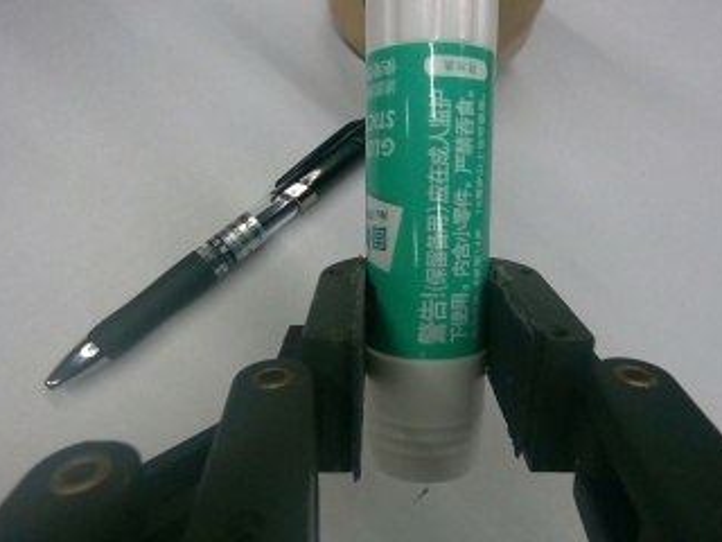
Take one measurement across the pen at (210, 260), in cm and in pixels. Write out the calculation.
Real size ≈ 1.1 cm
Opposite edges: (200, 247), (223, 275)
Size in pixels = sqrt((223 - 200)^2 + (275 - 247)^2) = 36 px
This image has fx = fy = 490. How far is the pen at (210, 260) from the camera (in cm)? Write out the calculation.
Distance from the camera = focal length * real size / size in pixels = 490 * 1.1 / 36 = 15.0 cm
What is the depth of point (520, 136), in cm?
20.3
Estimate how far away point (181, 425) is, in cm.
14.3
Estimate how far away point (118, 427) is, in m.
0.140
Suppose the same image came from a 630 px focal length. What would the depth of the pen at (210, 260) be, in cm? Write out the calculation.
Distance from the camera = focal length * real size / size in pixels = 630 * 1.1 / 36 = 19.2 cm
